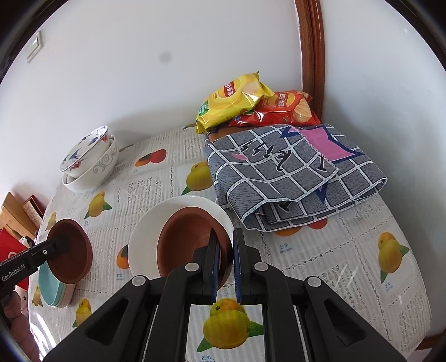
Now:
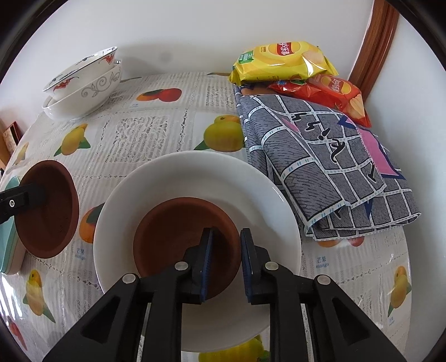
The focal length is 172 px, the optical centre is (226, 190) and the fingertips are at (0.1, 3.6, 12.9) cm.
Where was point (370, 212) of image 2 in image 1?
[325, 197]
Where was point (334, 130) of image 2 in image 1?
[277, 144]
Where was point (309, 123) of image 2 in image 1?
[255, 148]
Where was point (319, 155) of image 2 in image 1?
[264, 170]
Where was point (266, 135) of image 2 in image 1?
[217, 173]
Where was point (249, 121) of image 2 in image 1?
[209, 165]
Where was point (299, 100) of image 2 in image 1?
[246, 132]
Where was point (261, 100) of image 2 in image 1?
[215, 146]
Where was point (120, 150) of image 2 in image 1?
[133, 206]
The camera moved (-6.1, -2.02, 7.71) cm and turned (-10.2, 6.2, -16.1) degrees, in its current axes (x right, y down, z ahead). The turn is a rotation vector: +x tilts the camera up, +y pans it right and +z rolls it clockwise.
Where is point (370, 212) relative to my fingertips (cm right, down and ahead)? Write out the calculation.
In image 1: (325, 197)
Lens distortion: too large to triangulate
Estimated depth ~ 15.2 cm
Right of the camera ~ 17.4 cm
Down from the camera ~ 2.6 cm
From the fingertips = (right, down, depth) - fingertips = (17.4, 2.6, 15.2) - (0.1, 3.6, 12.9) = (17.3, -1.0, 2.3) cm
Between the fingers? no
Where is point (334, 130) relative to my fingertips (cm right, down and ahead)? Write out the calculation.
In image 1: (277, 144)
Lens distortion: too large to triangulate
Estimated depth ~ 18.2 cm
Right of the camera ~ 14.0 cm
Down from the camera ~ -7.8 cm
From the fingertips = (right, down, depth) - fingertips = (14.0, -7.8, 18.2) - (0.1, 3.6, 12.9) = (13.9, -11.4, 5.3) cm
Between the fingers? no
